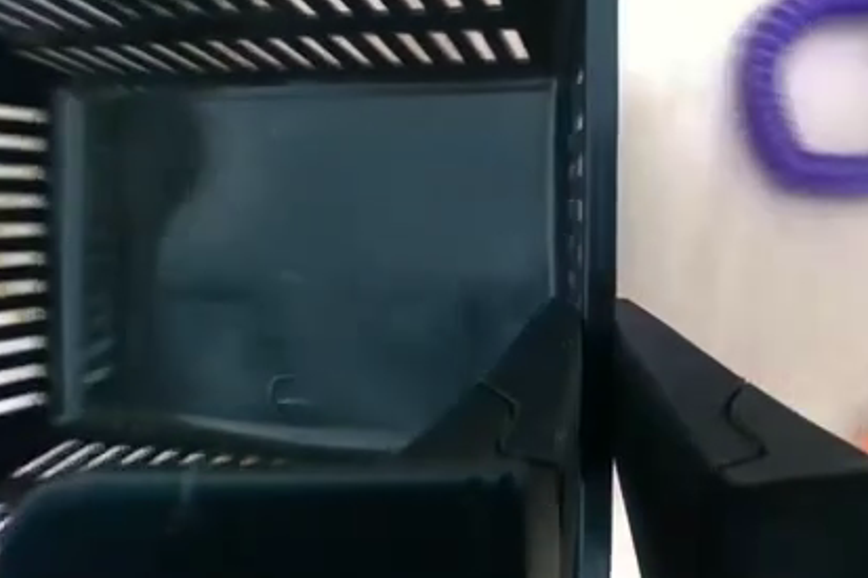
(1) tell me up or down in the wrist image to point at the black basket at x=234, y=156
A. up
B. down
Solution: A
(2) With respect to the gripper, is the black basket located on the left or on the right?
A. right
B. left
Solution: B
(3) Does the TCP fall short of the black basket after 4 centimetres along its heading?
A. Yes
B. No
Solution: A
